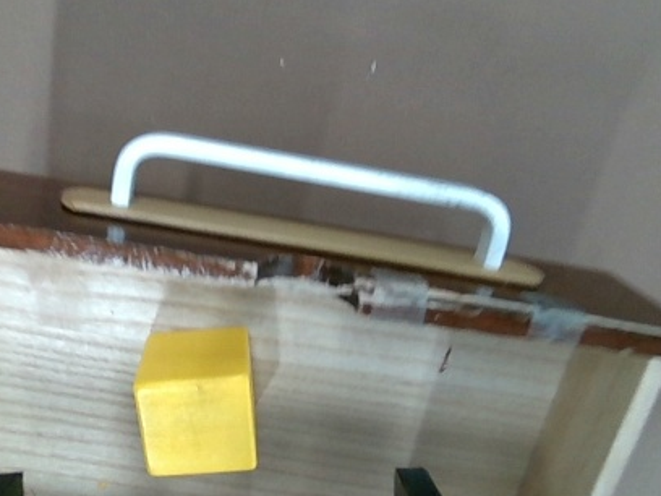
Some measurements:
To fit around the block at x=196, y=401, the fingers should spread 50 millimetres.
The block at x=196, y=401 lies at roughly 265 millimetres from the camera.
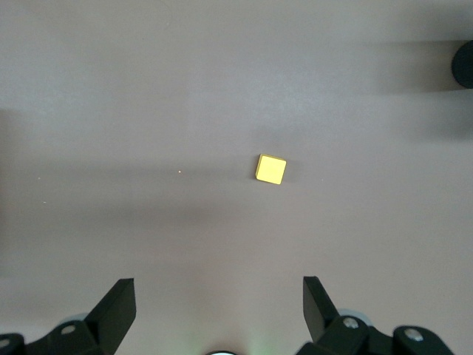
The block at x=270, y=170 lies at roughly 581 millimetres from the camera.
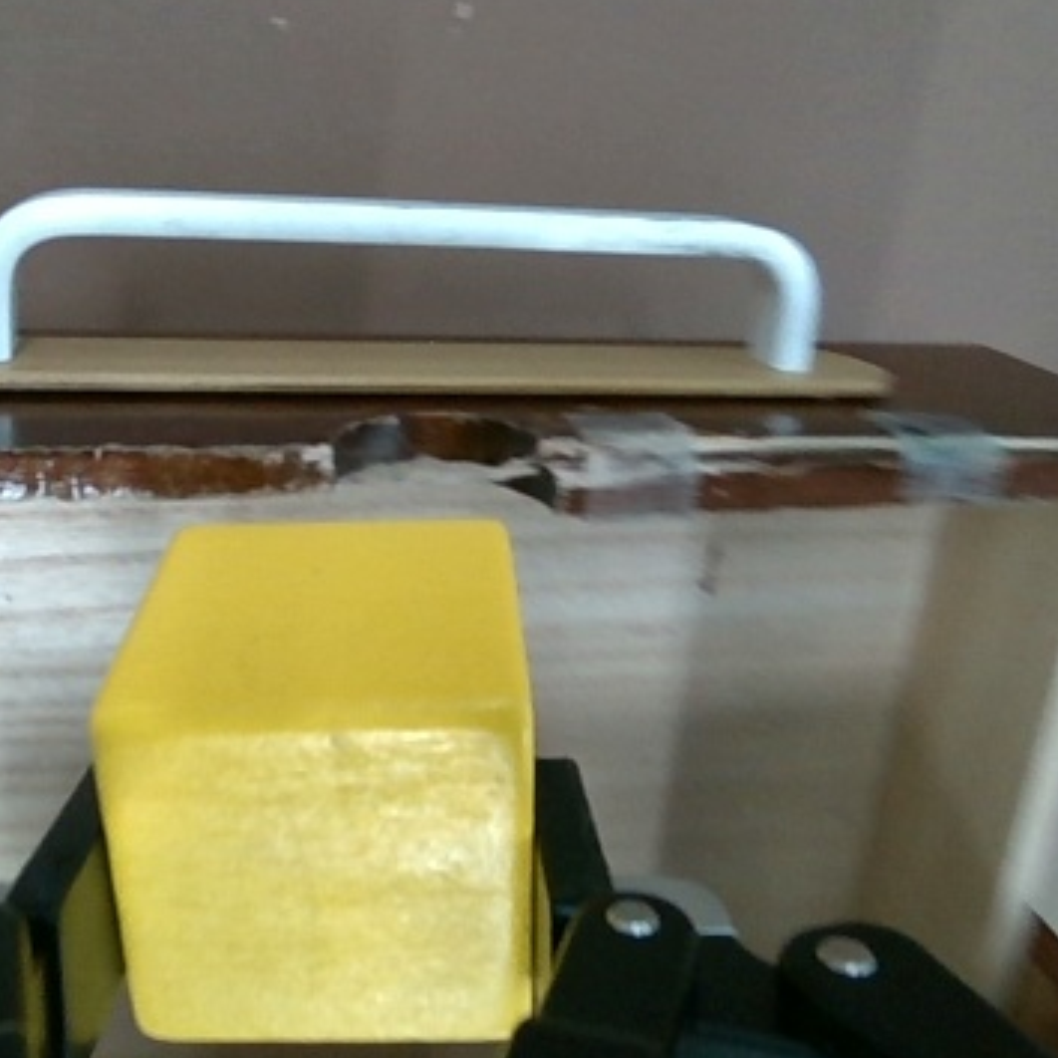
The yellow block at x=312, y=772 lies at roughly 131 millimetres from the camera.
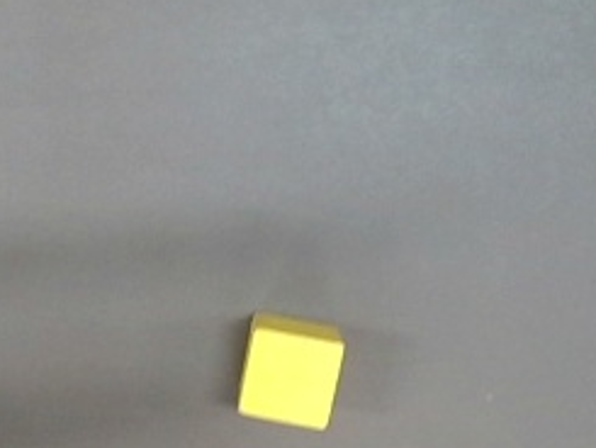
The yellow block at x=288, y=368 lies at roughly 518 millimetres from the camera.
